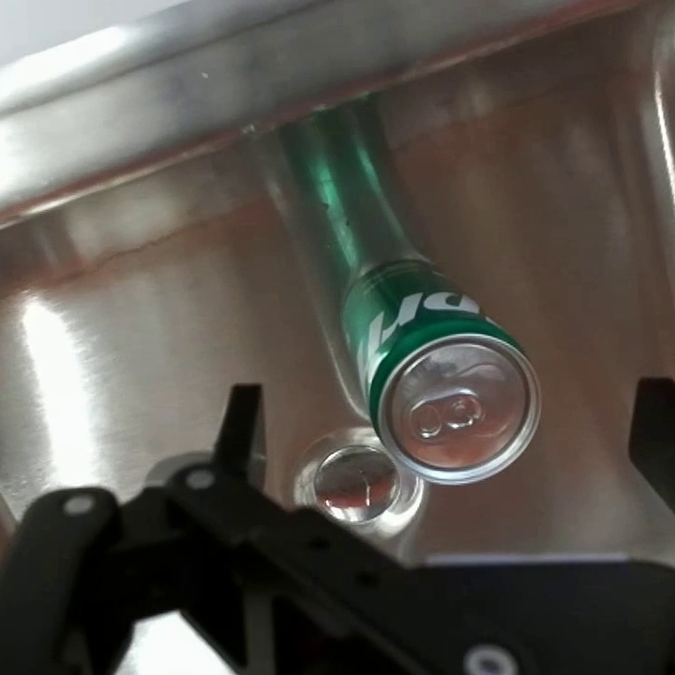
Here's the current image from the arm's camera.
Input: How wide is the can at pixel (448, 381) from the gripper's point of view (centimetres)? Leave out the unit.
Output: 5.0
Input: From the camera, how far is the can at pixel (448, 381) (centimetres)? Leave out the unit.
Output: 22.1
